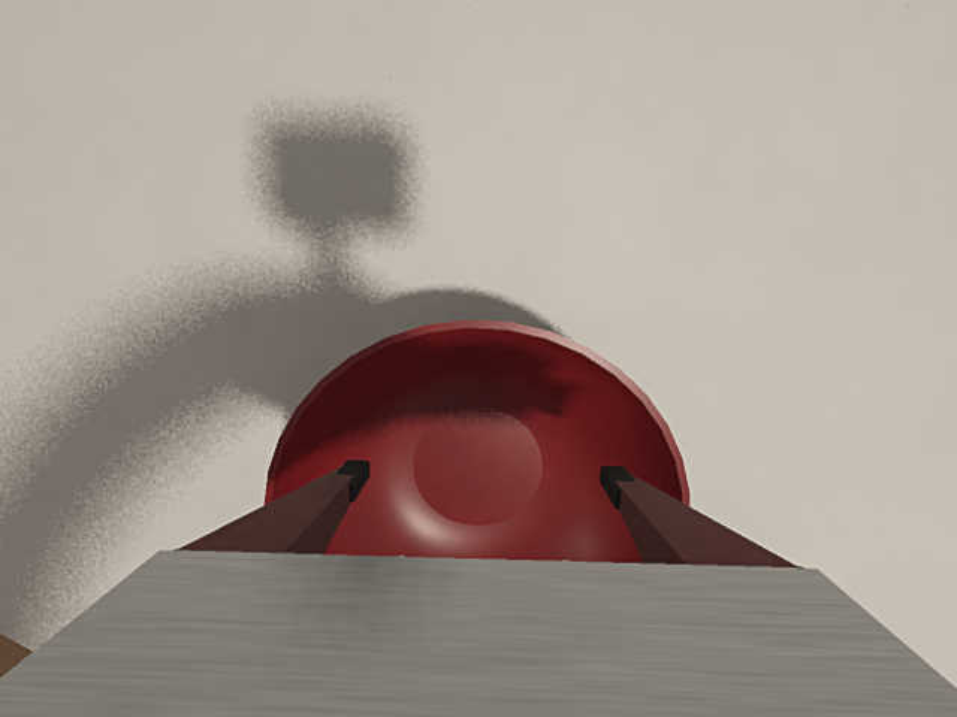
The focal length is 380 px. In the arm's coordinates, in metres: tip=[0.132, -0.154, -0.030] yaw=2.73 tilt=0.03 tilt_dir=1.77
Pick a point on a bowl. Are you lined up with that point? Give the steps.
Bowl: pixel (480, 445)
Going straight down, the gripper lands at: (483, 418)
Error right in the picture: about -0.002 m
Error up in the picture: about -0.016 m
Picture right, in the arm's axes = (cos(yaw), sin(yaw)) = (cos(2.73), sin(2.73)) = (-0.916, 0.400)
Picture up, in the arm's axes = (-sin(yaw), cos(yaw)) = (-0.400, -0.916)
Move = error right * picture right + error up * picture up = -0.002 * (-0.916, 0.400) + (-0.016) * (-0.400, -0.916) = (0.008, 0.014) m
Goal = tip + move = (0.132, -0.154) + (0.008, 0.014) = (0.140, -0.140) m
Distance to move = sqrt(0.008^2 + 0.014^2) = 0.016 m
Lined up (within 0.02 m)? 0.016 < 0.02, so yes
